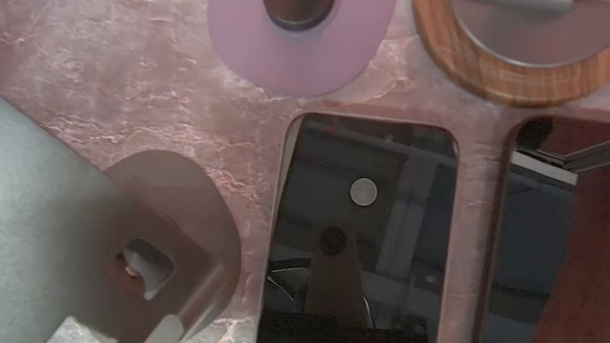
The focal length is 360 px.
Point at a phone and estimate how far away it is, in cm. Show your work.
Pixel: (355, 272)
Edges: (262, 306), (437, 330)
Size in the image = sqrt((437 - 262)^2 + (330 - 306)^2) = 177 px
True size: about 6.8 cm
Depth = focal length * true size / size in the image = 360 * 6.8 / 177 = 13.8 cm
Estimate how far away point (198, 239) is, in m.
0.160
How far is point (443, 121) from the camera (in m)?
0.151
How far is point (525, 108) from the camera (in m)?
0.146
